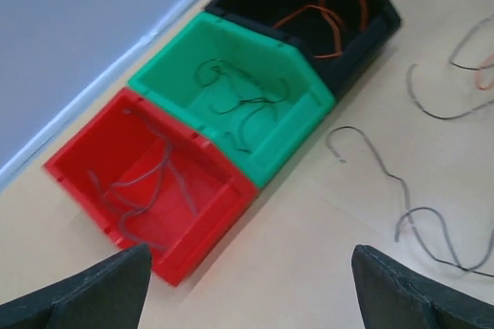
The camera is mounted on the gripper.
Prompt: How far ahead of your fingertips is the black bin at 257,2, counting only the way the gripper faces, in cm? Number only.
Response: 40.4

Prompt: How distant is the red plastic bin at 121,147 from the gripper fingertips, in cm? Number only.
Response: 32.1

Prompt: Are the gripper and the green plastic bin at 235,83 aligned to within 5 centimetres? Reply YES or NO.
Response: NO

